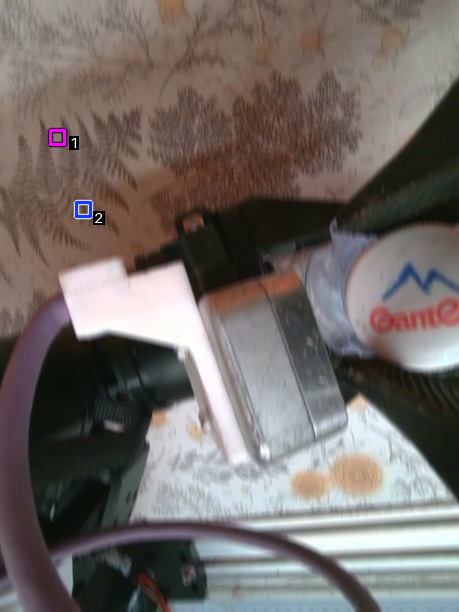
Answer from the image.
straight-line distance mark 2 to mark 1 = 5.5 cm
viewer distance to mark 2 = 28.9 cm
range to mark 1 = 27.7 cm
